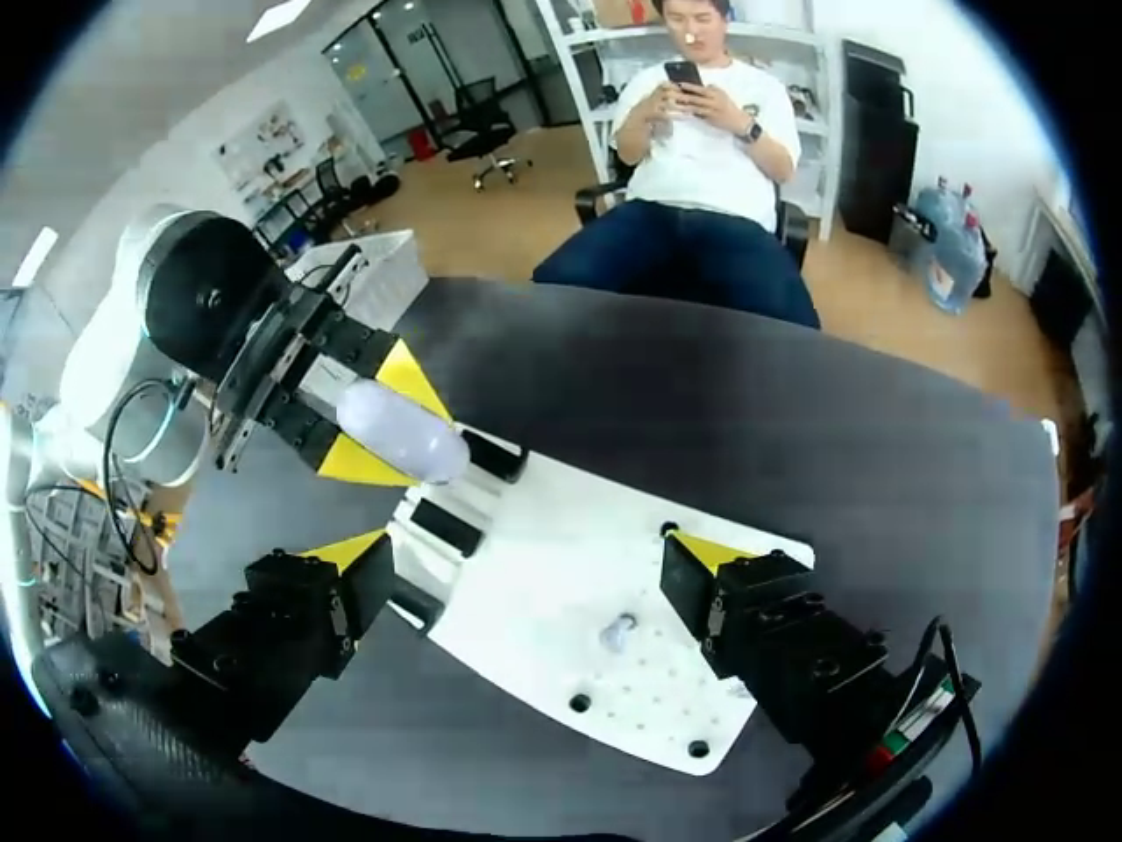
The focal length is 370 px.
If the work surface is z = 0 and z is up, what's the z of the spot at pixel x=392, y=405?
Around 15.6 centimetres
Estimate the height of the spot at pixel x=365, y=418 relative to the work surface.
Around 16.0 centimetres
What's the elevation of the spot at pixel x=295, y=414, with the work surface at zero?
Around 16.1 centimetres
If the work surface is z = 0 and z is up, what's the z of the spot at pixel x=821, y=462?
Around 0.0 centimetres
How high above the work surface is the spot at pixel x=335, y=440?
Around 15.4 centimetres
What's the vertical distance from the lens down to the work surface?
Around 24.2 centimetres
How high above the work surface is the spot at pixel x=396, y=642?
Around 0.0 centimetres
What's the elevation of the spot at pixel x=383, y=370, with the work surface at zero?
Around 15.4 centimetres
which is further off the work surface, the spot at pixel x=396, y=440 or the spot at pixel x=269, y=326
The spot at pixel x=269, y=326
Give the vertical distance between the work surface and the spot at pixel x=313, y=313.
Around 17.8 centimetres
